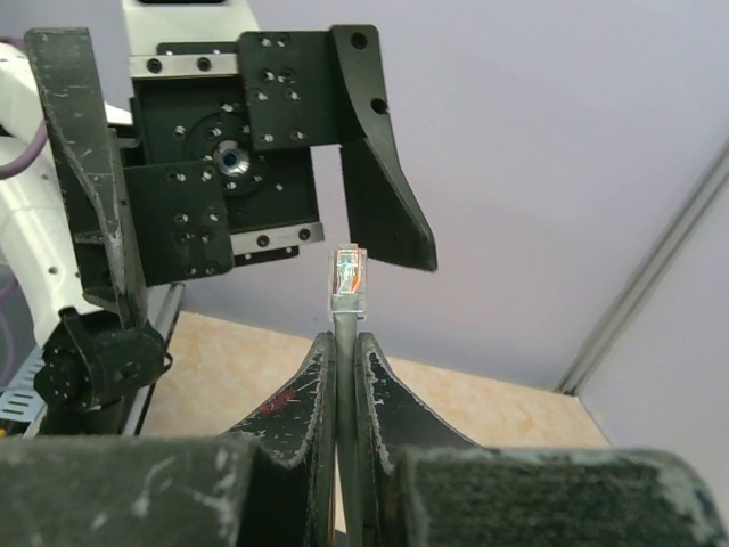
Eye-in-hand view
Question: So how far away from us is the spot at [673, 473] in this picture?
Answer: Roughly 3.3 centimetres from the viewpoint.

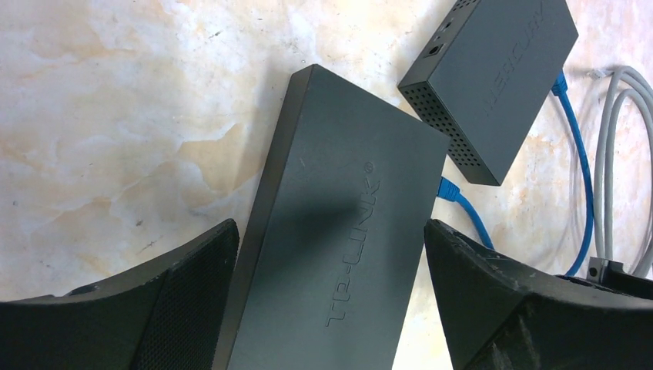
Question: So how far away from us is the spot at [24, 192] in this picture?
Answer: Roughly 12.0 centimetres from the viewpoint.

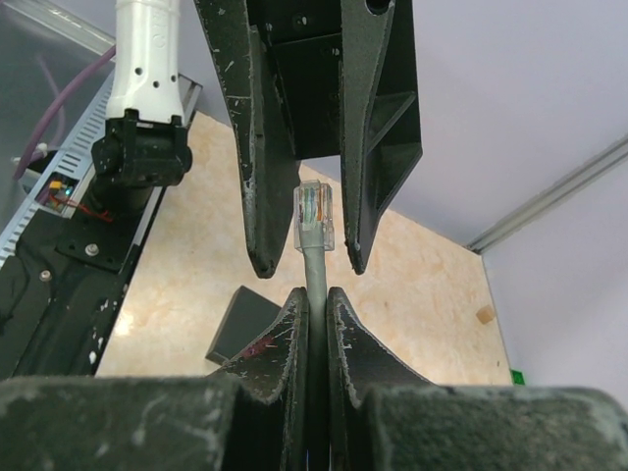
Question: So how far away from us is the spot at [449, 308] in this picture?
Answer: Roughly 81.4 centimetres from the viewpoint.

